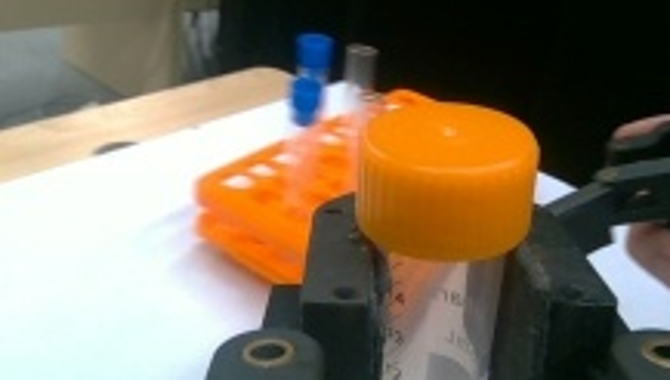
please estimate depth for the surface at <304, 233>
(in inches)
13.7 inches
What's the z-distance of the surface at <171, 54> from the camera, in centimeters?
188.0 centimeters
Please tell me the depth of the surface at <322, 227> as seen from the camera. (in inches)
3.8 inches
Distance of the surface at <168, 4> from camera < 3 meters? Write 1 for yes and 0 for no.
1
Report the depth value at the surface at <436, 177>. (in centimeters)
8.0 centimeters
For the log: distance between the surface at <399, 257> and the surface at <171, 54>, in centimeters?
188.9 centimeters
